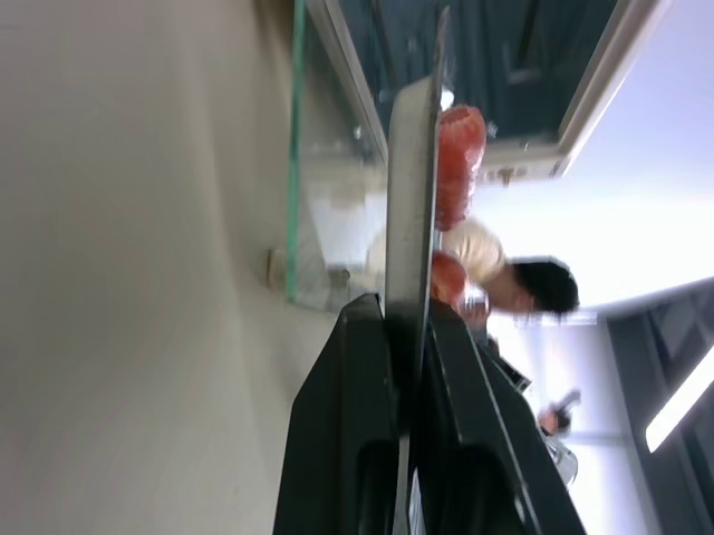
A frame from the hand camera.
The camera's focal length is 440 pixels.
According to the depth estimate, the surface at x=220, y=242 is 159 mm from the camera.
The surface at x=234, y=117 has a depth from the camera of 171 mm.
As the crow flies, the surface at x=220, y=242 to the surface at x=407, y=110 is 104 mm.
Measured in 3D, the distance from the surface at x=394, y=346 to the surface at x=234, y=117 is 132 mm.
